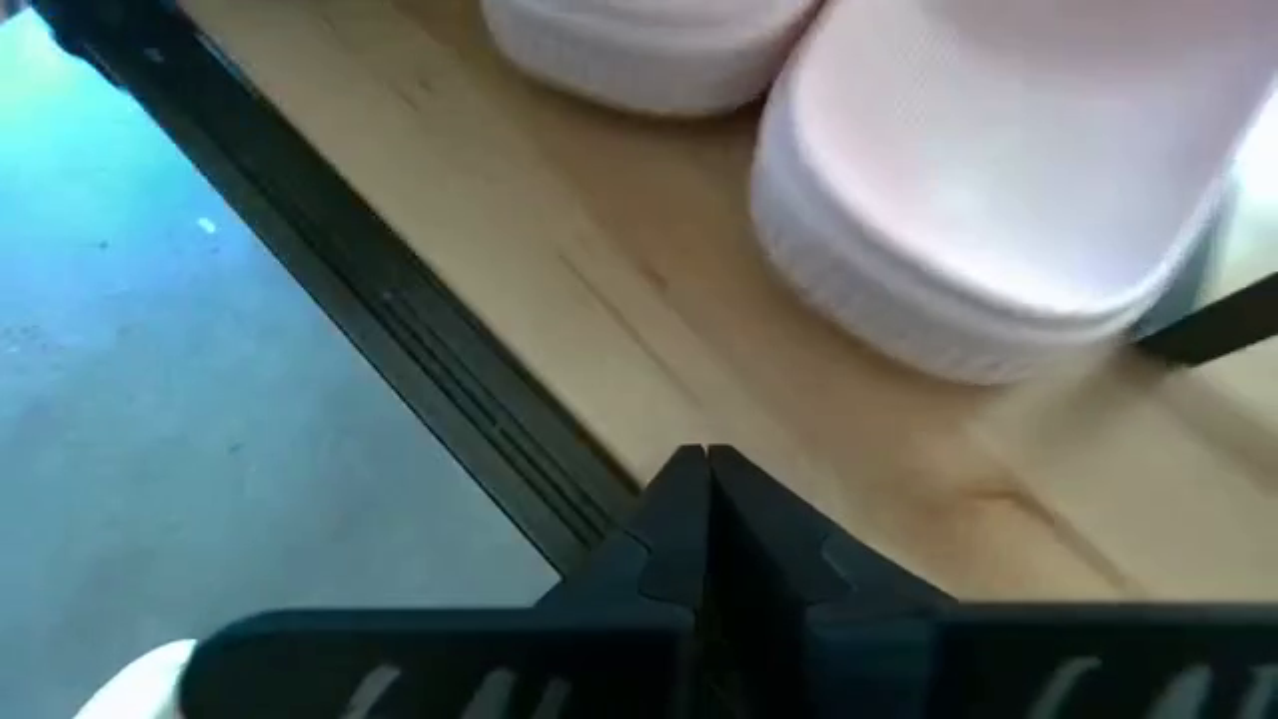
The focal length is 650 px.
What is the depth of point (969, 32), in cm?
11.4
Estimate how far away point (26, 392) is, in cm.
101.6
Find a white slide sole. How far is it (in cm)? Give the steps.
Pixel: (1001, 138)
Edge pixels: (751, 191), (1217, 191)
Span in pixels = 1217 - 751 = 466 px
Physical span ≈ 7.5 cm
Depth = focal length · physical span / span in pixels = 650 · 7.5 / 466 = 10.5 cm
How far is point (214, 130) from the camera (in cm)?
15.0
